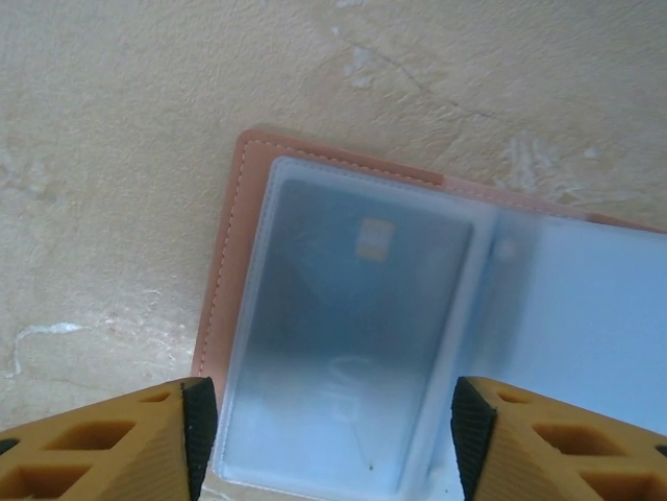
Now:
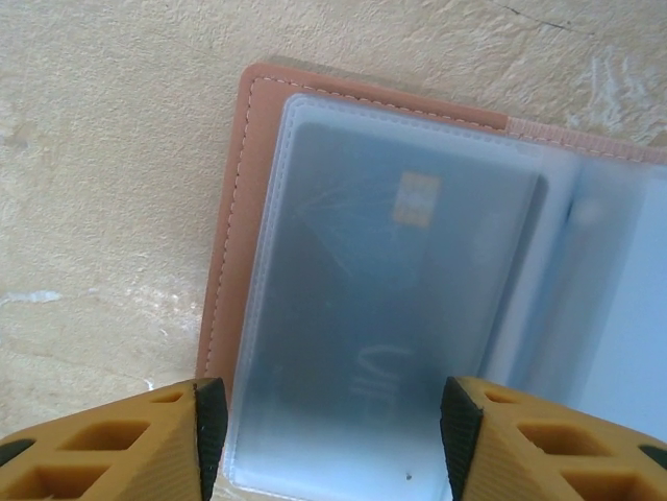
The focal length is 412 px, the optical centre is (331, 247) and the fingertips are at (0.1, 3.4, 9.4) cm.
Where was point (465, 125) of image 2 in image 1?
[413, 182]
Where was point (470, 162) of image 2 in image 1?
[417, 211]
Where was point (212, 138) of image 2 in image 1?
[217, 195]
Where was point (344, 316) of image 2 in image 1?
[318, 332]
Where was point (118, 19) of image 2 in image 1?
[141, 100]
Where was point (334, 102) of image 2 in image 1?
[311, 162]
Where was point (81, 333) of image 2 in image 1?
[97, 360]
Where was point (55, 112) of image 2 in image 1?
[83, 172]
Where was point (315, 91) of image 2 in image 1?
[295, 152]
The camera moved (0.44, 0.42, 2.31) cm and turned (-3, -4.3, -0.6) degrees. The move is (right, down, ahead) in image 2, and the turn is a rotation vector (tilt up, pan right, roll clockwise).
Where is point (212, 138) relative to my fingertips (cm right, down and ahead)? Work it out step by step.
Match in image 1: (217, 195)
Lens distortion: small
Without the rotation = (217, 195) rotated by (3, 4.3, 0.6) degrees = (250, 173)
Parallax in x = 250 - 212 = 38 px
Pixels from centre = 250 - 331 = -81 px
Depth = (focal length · move right - pixels from centre · move ahead) / parallax = (412 · 0.44 - (-81) · 2.31) / 38 = (181.28 - (-187.11)) / 38 = 368.39 / 38 = 9.7 cm
Right of the camera = (x - centre x) · depth / focal length = (212 - 331) · 9.7 / 412 = -2.8 cm
Down from the camera = (y - centre y) · depth / focal length = (138 - 247) · 9.7 / 412 = -2.6 cm
Offset = (right, down, depth) - fingertips = (-2.8, -2.6, 9.7) - (0.1, 3.4, 9.4) = (-2.9, -6.0, 0.3) cm
Is that point where the fingertips would close? no
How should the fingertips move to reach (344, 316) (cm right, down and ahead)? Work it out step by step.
Match in image 1: (318, 332)
Lens distortion: small
Without the rotation = (318, 332) rotated by (3, 4.3, 0.6) degrees = (348, 310)
Parallax in y = 310 - 316 = -6 px, too small to triangulate
Depth by eye ≈ 10.2 cm
Right of the camera = (x - centre x) · depth / focal length = (344 - 331) · 10.2 / 412 = 0.3 cm
Down from the camera = (y - centre y) · depth / focal length = (316 - 247) · 10.2 / 412 = 1.7 cm
Offset = (right, down, depth) - fingertips = (0.3, 1.7, 10.2) - (0.1, 3.4, 9.4) = (0.2, -1.7, 0.8) cm
Is that point where the fingertips would close? maybe
